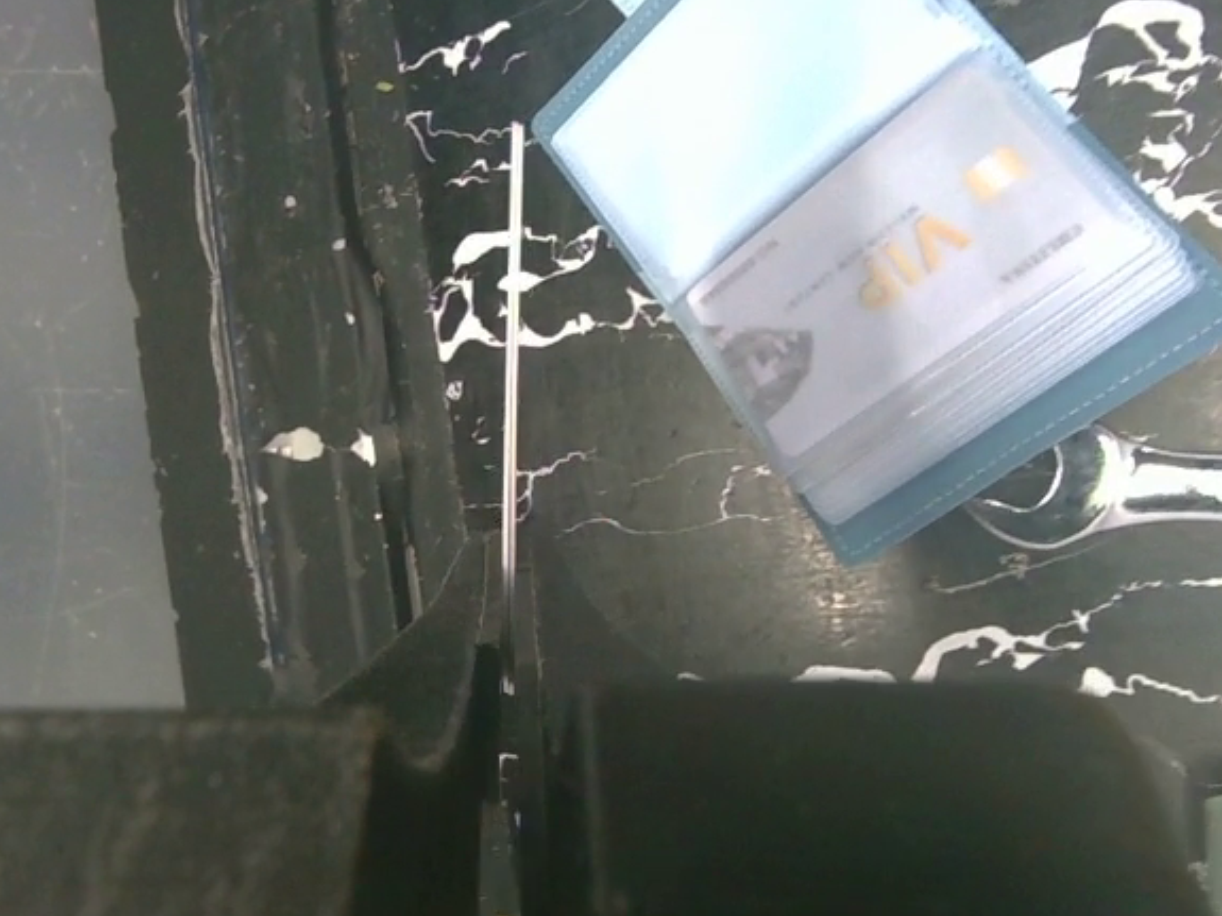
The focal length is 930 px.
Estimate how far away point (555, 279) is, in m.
0.28
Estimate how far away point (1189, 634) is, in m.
0.20
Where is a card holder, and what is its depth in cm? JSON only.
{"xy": [917, 266], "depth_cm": 21.3}
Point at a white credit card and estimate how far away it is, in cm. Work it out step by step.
Pixel: (965, 213)
Opposite edges: (849, 156), (966, 344)
Size in the image = √((966 − 849)² + (344 − 156)²) = 221 px
Real size ≈ 5.4 cm
Distance from the camera = focal length × real size / size in the image = 930 × 5.4 / 221 = 22.7 cm
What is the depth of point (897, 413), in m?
0.22
